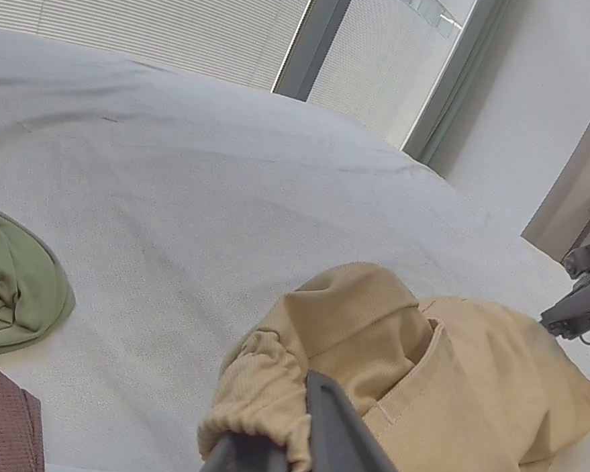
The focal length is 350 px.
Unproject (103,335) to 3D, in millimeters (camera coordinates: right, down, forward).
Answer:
(-129, 69, 214)

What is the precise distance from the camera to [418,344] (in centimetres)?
12.0

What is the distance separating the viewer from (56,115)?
0.404 meters

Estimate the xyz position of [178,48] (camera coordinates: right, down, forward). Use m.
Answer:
(-0.434, -0.687, 1.135)

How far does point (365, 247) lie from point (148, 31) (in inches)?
43.19

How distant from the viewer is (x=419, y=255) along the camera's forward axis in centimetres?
54.7

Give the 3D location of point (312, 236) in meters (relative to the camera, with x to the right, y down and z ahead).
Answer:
(0.023, 0.000, 0.455)

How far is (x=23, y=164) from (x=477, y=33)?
2.185 meters

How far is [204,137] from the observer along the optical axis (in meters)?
0.582

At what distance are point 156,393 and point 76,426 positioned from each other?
5.3 cm

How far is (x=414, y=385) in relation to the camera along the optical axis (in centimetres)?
10.4

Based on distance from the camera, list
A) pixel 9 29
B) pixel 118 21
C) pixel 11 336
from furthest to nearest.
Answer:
pixel 118 21, pixel 9 29, pixel 11 336

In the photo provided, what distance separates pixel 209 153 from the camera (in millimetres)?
533

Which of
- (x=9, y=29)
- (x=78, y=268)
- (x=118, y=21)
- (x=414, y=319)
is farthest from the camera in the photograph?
(x=118, y=21)

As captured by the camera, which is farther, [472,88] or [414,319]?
[472,88]

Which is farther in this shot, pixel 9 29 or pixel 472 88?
pixel 472 88

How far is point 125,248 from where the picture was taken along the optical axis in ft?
0.941

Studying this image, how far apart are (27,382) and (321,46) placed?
1488 millimetres

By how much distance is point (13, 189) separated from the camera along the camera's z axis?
10.53 inches

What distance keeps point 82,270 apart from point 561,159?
216.9cm

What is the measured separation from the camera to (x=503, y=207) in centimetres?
186.2

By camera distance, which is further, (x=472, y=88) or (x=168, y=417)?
(x=472, y=88)

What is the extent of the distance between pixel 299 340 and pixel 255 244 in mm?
288
